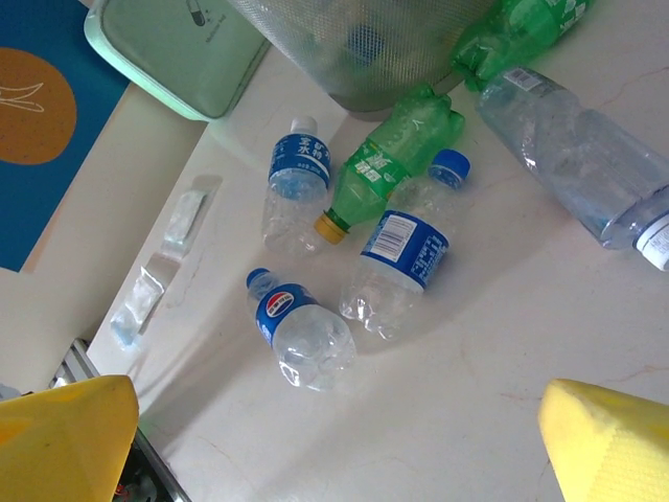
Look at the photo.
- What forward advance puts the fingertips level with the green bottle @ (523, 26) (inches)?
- Approximately 11.7 in.
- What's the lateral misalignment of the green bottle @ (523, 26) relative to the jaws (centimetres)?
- Right by 14.6 cm.
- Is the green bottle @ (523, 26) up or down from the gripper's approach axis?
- Up.
